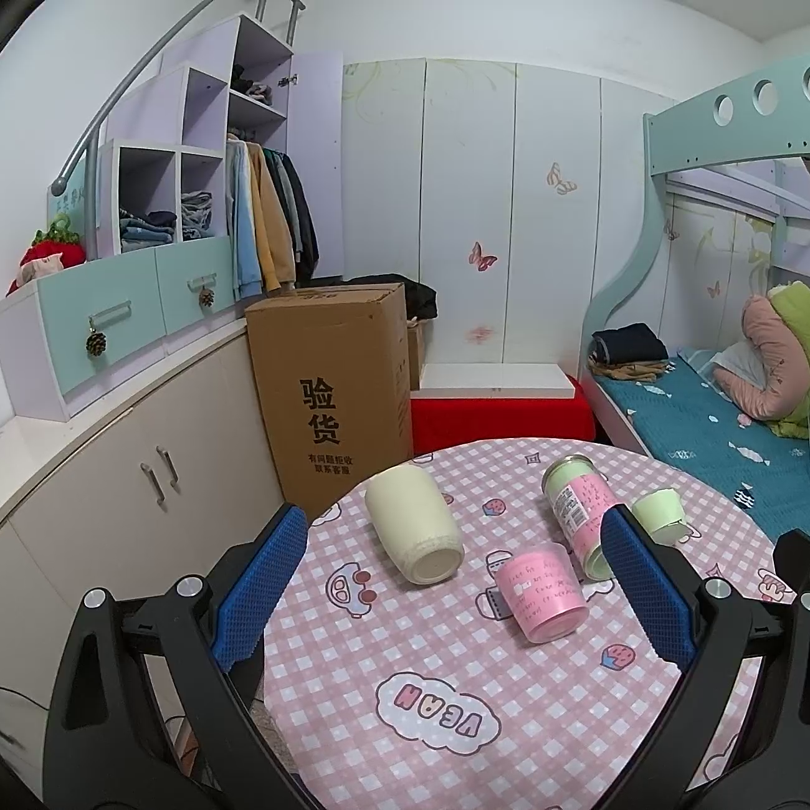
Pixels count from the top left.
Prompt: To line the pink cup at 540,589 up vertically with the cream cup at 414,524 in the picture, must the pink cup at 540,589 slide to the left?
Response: yes

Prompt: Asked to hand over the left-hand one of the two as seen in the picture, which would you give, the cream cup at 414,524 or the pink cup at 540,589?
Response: the cream cup

